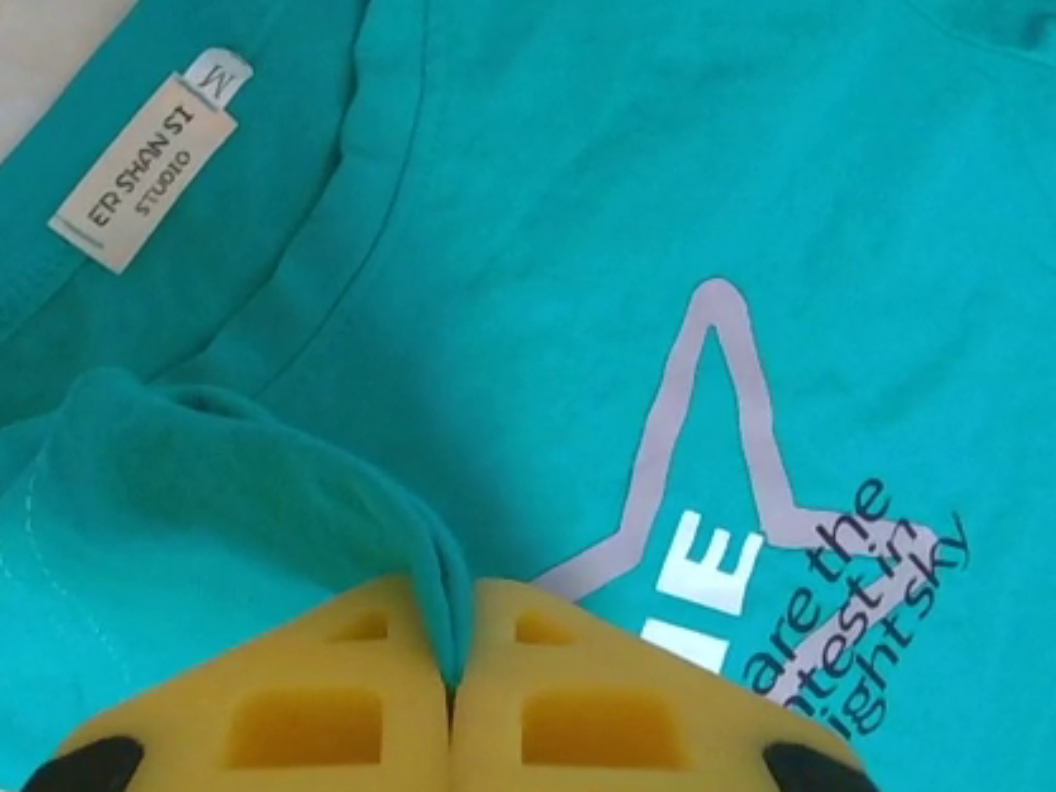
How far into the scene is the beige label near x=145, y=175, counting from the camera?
I'd say 19.3 cm.

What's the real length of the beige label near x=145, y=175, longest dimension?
Roughly 3.7 cm at its longest.

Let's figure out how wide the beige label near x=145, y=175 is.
I'd put it at 1.6 cm.

